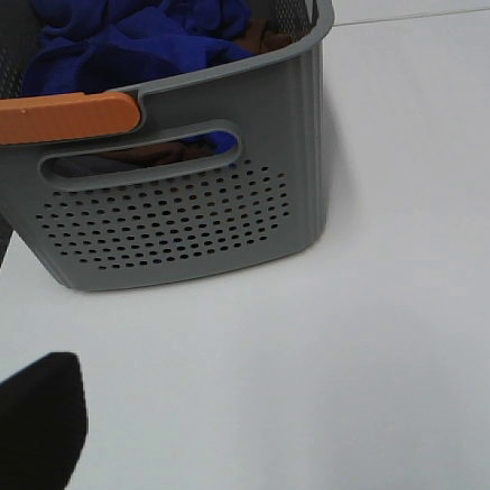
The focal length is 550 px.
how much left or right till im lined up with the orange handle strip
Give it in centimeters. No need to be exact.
Left: 14 centimeters.
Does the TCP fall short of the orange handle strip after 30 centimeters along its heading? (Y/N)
N.
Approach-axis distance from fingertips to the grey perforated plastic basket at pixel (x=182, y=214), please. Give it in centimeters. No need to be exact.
27 centimeters.
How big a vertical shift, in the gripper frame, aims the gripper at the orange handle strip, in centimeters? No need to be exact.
Up: 3 centimeters.
